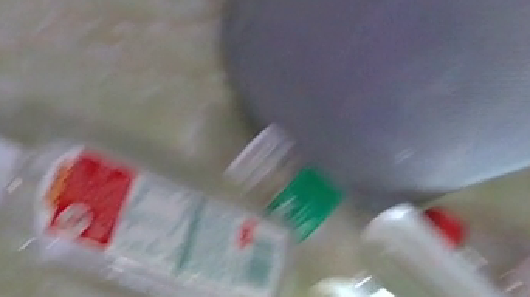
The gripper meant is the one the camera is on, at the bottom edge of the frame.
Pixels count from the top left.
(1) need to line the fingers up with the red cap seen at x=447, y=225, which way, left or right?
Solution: Right.
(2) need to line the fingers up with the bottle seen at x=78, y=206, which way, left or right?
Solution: Left.
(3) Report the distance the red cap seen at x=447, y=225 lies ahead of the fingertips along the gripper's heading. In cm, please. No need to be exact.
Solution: 21 cm.
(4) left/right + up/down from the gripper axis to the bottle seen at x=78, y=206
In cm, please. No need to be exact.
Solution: Left: 7 cm, down: 11 cm.
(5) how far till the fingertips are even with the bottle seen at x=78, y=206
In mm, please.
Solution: 144 mm.
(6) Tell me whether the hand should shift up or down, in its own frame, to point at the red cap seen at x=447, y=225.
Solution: Down.
